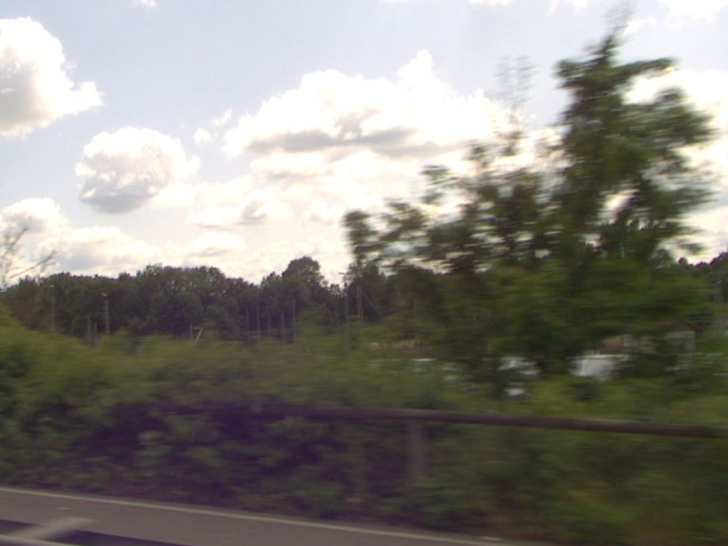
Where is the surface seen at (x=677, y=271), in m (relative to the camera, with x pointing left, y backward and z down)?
(-2.83, -8.83, 0.00)

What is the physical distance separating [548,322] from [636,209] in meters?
1.42

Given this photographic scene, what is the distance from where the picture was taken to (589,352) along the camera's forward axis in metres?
9.53

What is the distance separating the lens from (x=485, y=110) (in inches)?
387

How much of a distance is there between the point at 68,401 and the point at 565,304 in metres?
4.72

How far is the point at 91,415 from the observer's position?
7.63 m

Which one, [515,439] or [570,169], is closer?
[515,439]

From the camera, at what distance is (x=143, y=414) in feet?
25.0

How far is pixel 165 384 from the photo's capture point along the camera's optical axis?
7.58 meters

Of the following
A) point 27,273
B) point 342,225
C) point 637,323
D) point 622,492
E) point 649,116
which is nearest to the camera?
point 622,492

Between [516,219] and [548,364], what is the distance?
1573 mm

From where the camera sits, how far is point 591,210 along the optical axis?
29.6 ft

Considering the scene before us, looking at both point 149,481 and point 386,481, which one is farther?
point 149,481

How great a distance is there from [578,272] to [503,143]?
192cm

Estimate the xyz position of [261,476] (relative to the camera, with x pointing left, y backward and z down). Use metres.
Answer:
(0.84, -7.18, 1.59)

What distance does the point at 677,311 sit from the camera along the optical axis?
827 cm

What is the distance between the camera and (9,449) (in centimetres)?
785

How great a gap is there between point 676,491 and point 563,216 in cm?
412

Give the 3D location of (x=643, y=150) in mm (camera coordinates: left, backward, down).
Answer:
(-2329, -8152, -986)

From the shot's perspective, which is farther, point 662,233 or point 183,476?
point 662,233

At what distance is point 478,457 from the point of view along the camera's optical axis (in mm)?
6638

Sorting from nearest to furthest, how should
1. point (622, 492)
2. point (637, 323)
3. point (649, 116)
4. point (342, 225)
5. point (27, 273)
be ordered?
point (622, 492) < point (637, 323) < point (649, 116) < point (342, 225) < point (27, 273)

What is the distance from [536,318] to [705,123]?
2.09 m
